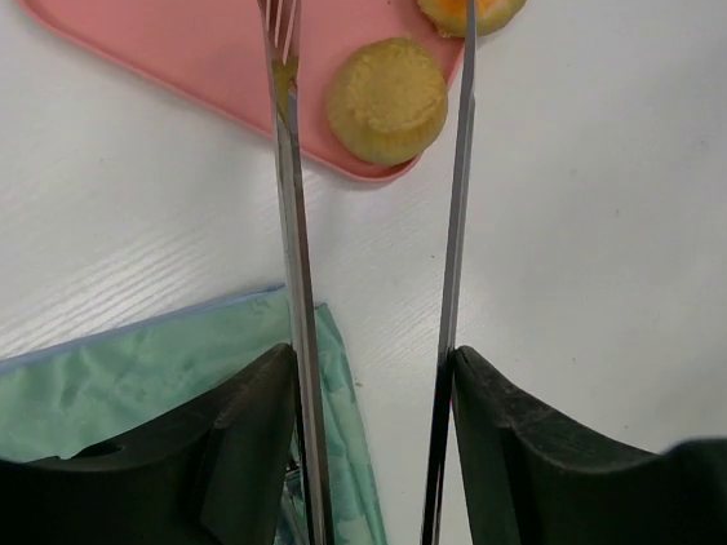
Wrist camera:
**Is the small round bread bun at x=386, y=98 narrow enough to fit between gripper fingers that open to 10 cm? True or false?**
True

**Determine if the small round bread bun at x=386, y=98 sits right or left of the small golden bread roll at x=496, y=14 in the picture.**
Left

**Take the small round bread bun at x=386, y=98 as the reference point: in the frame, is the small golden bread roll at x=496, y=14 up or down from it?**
Up

